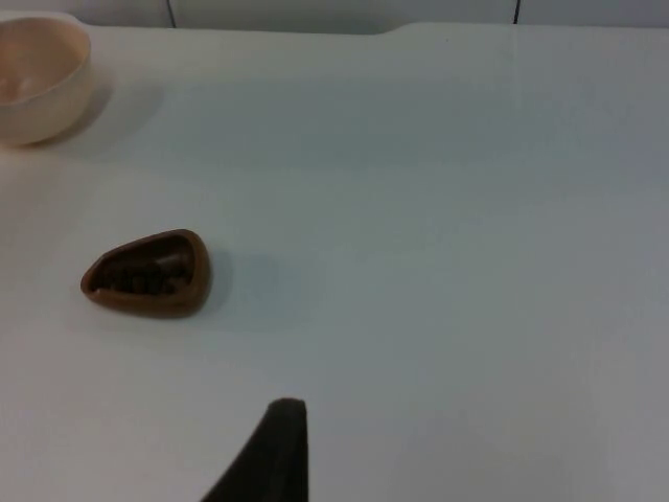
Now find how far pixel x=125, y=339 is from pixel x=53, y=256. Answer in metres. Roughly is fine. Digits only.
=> 0.11
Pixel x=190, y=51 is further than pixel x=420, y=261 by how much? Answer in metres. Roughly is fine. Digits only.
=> 0.21
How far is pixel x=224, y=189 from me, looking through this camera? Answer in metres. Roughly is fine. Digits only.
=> 0.57
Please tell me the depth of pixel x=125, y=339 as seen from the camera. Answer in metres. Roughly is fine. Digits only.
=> 0.47
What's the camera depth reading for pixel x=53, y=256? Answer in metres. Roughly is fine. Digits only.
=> 0.52
